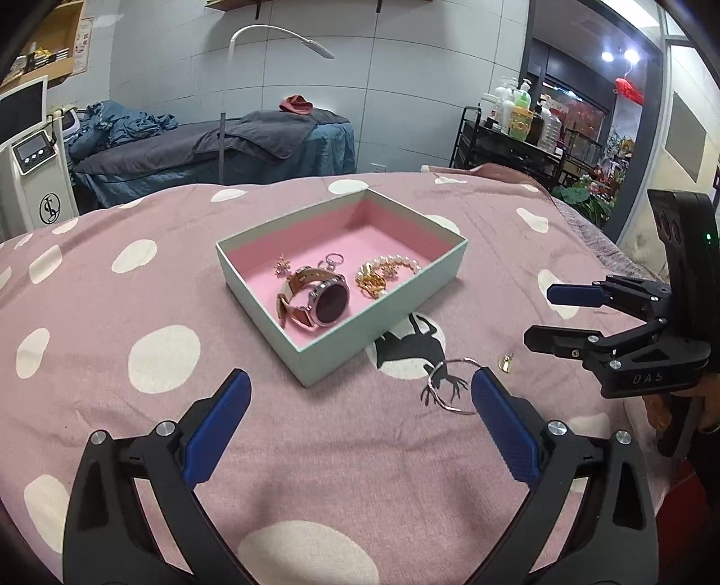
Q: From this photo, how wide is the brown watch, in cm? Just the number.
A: 6.2
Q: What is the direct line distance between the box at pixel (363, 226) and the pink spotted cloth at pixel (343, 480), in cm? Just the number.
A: 29.4
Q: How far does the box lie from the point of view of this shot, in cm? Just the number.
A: 35.4
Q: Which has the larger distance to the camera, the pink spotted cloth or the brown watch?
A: brown watch
